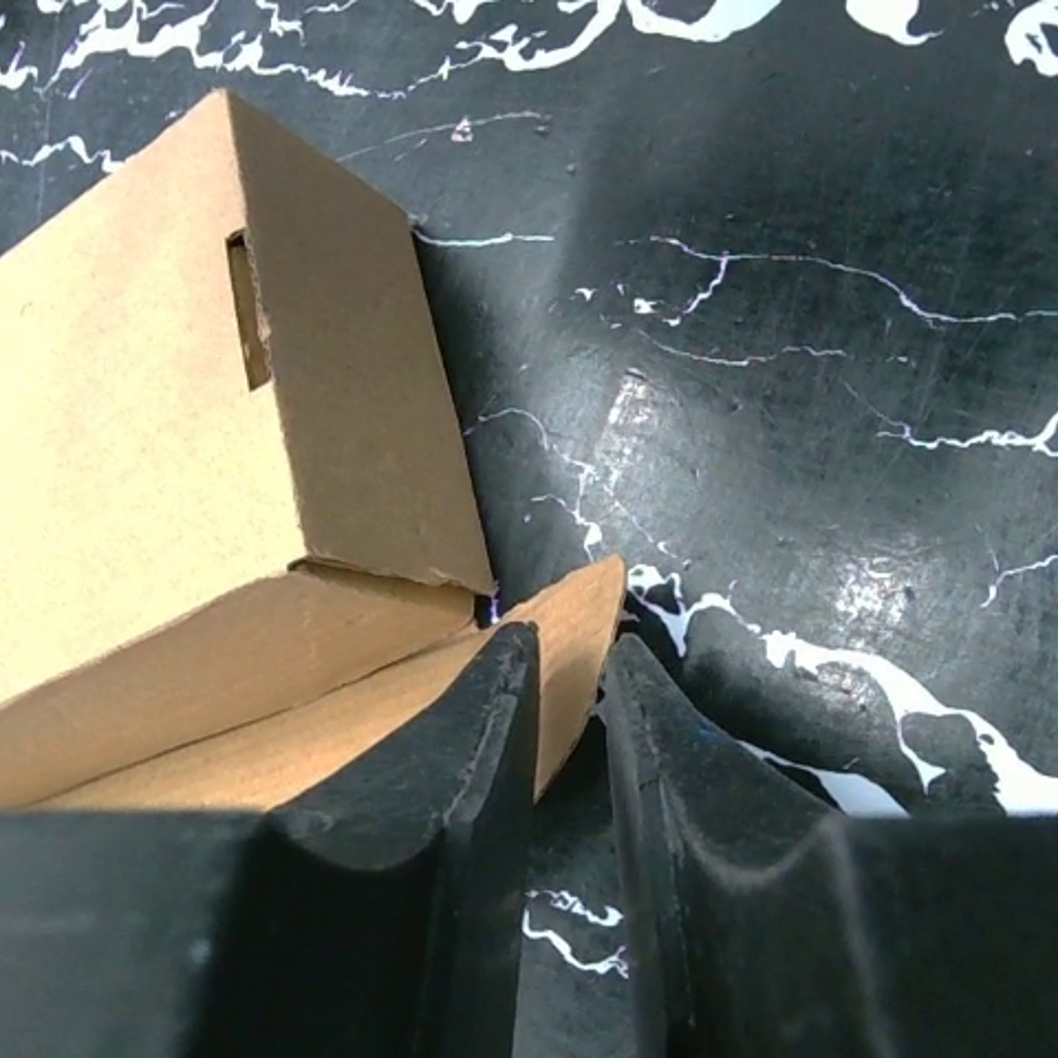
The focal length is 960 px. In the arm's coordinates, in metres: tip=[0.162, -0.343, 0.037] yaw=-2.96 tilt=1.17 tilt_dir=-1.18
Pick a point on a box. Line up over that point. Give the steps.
Box: at (104, 527)
Where the gripper would land: (594, 657)
Offset right in the picture ≈ -0.072 m
Offset up in the picture ≈ 0.021 m
Picture right, in the arm's axes = (cos(yaw), sin(yaw)) = (cos(-2.96), sin(-2.96)) = (-0.984, -0.181)
Picture up, in the arm's axes = (-sin(yaw), cos(yaw)) = (0.181, -0.984)
Move = offset right * picture right + offset up * picture up = -0.072 * (-0.984, -0.181) + 0.021 * (0.181, -0.984) = (0.075, -0.008) m
Target = tip + move = (0.162, -0.343) + (0.075, -0.008) = (0.237, -0.351) m
Length of the move = sqrt(0.075^2 + (-0.008)^2) = 0.075 m
Lined up to begin with (within 0.02 m)? 0.075 >= 0.02, so no
